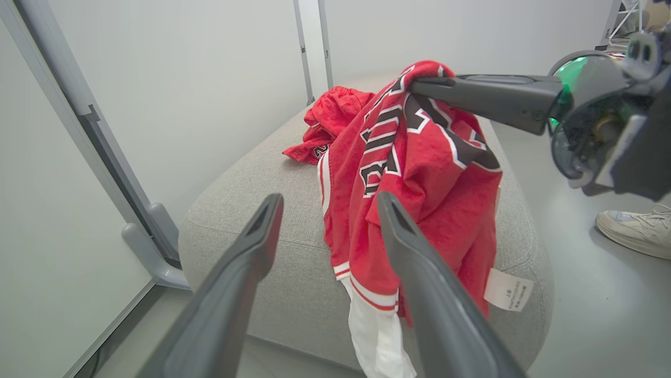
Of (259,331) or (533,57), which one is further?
(533,57)

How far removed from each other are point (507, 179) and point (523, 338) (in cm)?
21.1

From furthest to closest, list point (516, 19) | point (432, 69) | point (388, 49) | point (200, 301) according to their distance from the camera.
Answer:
1. point (388, 49)
2. point (516, 19)
3. point (432, 69)
4. point (200, 301)

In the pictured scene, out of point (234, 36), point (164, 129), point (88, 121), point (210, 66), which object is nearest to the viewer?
point (88, 121)

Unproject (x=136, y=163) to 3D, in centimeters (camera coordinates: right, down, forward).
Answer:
(-47.7, -4.0, 59.5)

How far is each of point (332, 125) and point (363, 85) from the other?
61.5 centimetres

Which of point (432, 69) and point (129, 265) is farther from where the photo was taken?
point (129, 265)

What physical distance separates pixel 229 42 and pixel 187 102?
0.942ft

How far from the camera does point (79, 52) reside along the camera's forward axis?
0.469 m

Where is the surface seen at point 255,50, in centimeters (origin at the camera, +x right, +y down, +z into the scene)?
(-31.4, -50.6, 98.9)

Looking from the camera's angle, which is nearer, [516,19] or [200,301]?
[200,301]

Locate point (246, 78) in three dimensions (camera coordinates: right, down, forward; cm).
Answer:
(-33.5, -38.1, 95.4)

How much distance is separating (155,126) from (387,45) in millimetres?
1045

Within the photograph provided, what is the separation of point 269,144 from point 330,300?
0.379m

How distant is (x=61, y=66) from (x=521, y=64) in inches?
57.52

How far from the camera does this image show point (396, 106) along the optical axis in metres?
0.175

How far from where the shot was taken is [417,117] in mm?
165

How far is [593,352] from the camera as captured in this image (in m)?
0.444

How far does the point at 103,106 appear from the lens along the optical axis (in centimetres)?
52.1

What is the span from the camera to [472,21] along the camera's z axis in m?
1.042

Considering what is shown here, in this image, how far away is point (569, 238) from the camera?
672mm

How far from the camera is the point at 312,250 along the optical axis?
324mm

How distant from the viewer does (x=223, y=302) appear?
6.3 centimetres
